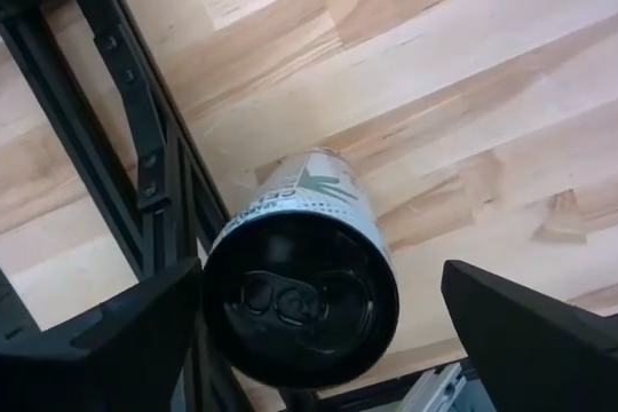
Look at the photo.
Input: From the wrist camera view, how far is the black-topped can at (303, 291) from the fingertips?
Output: 0.4in
